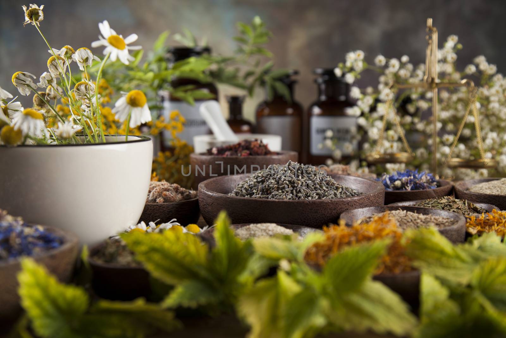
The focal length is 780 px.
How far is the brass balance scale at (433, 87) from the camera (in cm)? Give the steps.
Edge pixels: (431, 18), (432, 172)
Actual span ≈ 16.2 cm
Span in the image = √((432 − 431)² + (172 − 18)²) = 154 px
Distance = focal length × actual span ÷ span in the image = 780 × 16.2 ÷ 154 = 82.1 cm
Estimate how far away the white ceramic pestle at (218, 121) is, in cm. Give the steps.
Edge pixels: (206, 101), (228, 141)
Actual span ≈ 5.2 cm
Span in the image = √((228 − 206)² + (141 − 101)²) = 46 px
Distance = focal length × actual span ÷ span in the image = 780 × 5.2 ÷ 46 = 88.2 cm
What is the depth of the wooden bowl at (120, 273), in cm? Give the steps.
Edge pixels: (91, 275), (149, 275)
Actual span ≈ 3.4 cm
Span in the image = 149 − 91 = 58 px
Distance = focal length × actual span ÷ span in the image = 780 × 3.4 ÷ 58 = 45.7 cm
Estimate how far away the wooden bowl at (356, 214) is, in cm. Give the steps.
Edge pixels: (344, 211), (466, 233)
Actual span ≈ 9.6 cm
Span in the image = √((466 − 344)² + (233 − 211)²) = 124 px
Distance = focal length × actual span ÷ span in the image = 780 × 9.6 ÷ 124 = 60.4 cm
